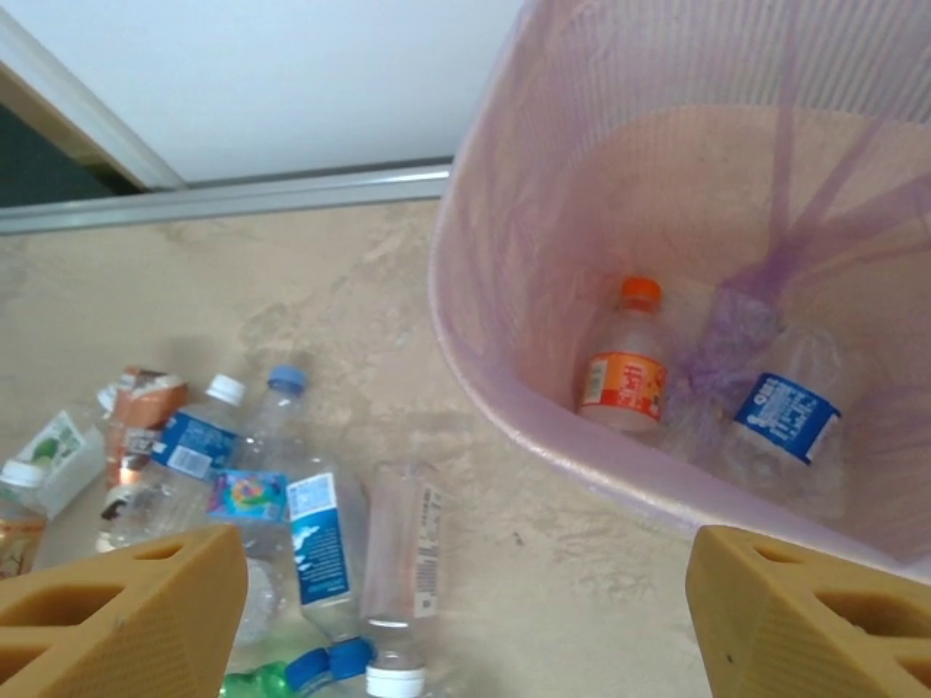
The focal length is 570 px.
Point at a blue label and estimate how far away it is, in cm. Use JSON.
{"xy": [784, 419], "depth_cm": 37.1}
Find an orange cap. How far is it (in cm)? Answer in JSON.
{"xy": [640, 291], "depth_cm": 45.3}
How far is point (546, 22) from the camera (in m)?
0.241
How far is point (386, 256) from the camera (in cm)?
58.0
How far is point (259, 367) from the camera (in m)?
0.566
